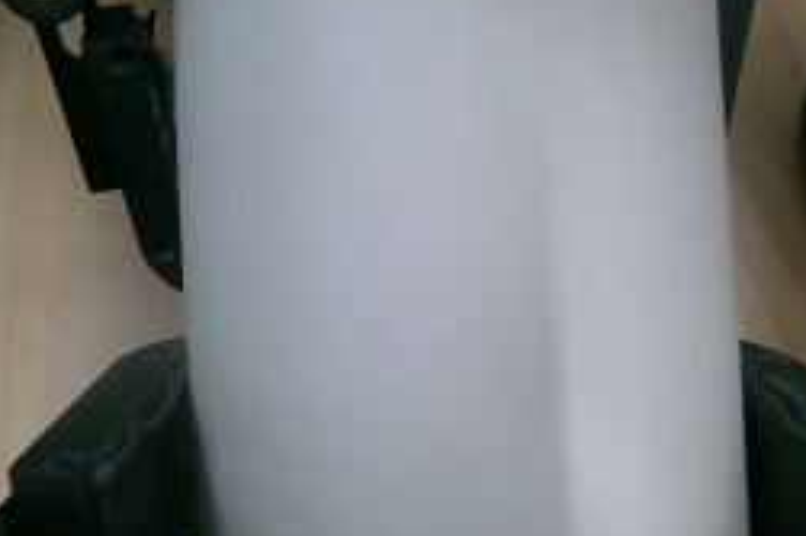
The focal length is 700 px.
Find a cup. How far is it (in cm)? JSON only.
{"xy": [457, 328], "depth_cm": 6.5}
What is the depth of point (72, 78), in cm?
8.9
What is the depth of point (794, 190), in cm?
19.6
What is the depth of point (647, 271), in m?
0.069
